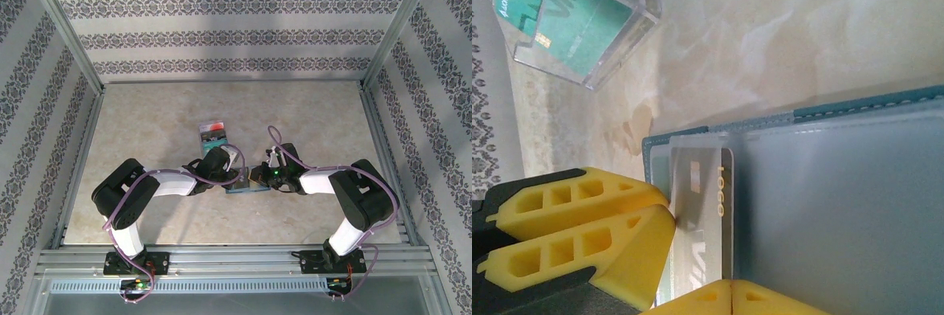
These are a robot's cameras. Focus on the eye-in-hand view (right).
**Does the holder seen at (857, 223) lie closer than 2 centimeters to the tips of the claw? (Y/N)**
N

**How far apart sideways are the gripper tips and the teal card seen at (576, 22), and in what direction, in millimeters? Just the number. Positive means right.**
-75

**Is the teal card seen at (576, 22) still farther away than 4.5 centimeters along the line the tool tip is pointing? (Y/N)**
Y

